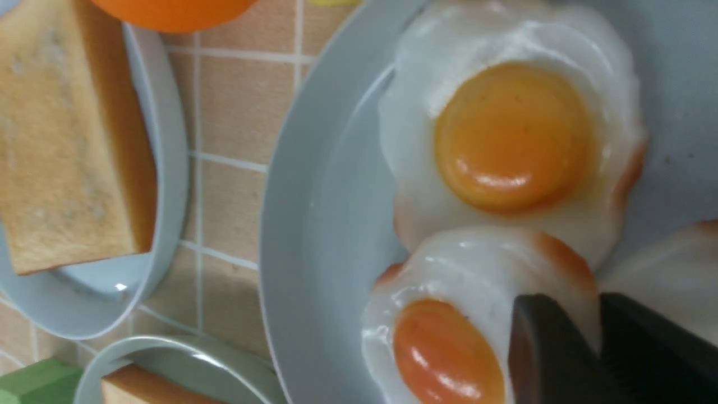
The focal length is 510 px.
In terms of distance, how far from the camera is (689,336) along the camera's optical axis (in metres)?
0.091

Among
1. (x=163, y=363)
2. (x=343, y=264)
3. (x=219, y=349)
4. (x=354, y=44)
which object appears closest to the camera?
(x=354, y=44)

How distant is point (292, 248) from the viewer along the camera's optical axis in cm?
17.0

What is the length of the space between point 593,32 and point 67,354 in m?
0.303

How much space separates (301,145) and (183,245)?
0.298 feet

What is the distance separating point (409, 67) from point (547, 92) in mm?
36

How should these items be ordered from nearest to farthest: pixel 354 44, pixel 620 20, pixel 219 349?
pixel 620 20 < pixel 354 44 < pixel 219 349

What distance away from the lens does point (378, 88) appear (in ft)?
0.478

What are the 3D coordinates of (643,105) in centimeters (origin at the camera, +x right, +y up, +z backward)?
(6.3, 2.4, -11.8)

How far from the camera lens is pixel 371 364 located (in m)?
0.142

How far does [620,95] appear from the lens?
0.373 ft

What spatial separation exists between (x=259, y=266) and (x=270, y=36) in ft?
0.255

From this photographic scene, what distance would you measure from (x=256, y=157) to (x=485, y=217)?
0.305 feet

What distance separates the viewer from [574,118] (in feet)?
0.389

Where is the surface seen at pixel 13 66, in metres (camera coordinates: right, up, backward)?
(-0.160, 0.065, -0.228)

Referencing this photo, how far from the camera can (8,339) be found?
1.051 ft

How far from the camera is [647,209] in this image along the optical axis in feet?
0.400

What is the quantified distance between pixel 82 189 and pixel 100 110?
1.42 inches

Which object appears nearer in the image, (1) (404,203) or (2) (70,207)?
(1) (404,203)

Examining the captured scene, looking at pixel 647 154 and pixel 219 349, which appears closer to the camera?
pixel 647 154

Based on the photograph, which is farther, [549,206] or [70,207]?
[70,207]

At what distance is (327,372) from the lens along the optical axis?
0.575 feet

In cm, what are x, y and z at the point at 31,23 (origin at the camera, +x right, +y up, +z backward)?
(-14.4, 8.0, -21.6)
